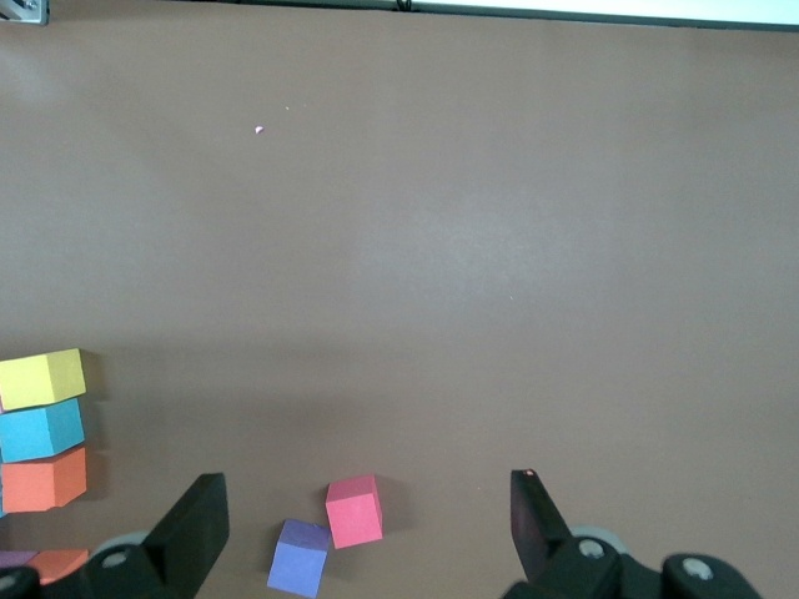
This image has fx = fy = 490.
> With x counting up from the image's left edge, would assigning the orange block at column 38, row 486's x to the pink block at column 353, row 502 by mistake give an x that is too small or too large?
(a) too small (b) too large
a
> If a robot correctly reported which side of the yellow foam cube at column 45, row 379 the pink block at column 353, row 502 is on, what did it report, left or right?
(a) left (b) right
b
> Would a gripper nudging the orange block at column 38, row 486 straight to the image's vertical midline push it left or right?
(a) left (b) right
b
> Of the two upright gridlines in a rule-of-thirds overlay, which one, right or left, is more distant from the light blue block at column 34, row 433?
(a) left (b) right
b
